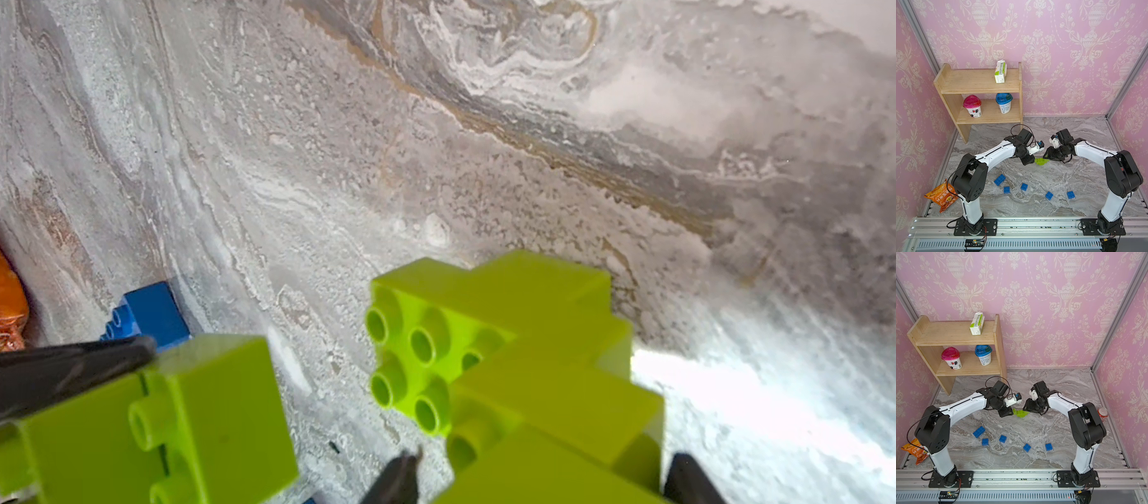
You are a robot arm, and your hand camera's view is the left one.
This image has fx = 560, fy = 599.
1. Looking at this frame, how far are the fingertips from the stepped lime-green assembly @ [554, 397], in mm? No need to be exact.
16mm
